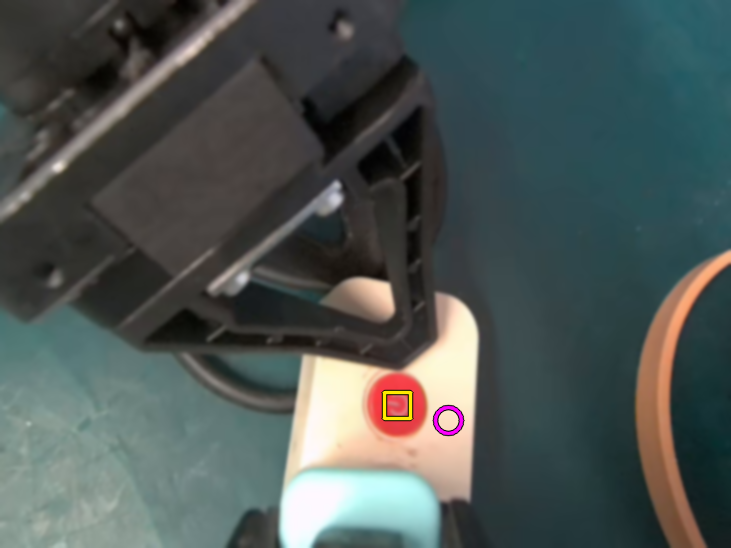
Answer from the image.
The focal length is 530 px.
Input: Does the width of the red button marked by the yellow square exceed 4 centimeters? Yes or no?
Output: no
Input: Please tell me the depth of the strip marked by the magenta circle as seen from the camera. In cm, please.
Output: 14.4 centimeters
